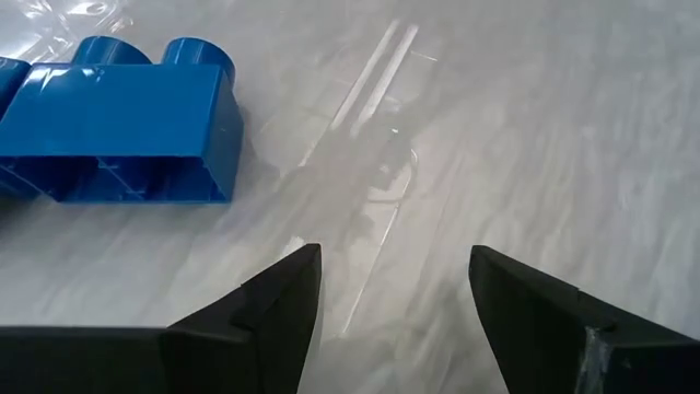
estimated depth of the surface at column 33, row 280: 12 cm.
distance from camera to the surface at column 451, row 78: 17 cm.
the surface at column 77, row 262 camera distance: 12 cm.
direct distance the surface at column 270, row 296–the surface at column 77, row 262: 9 cm.
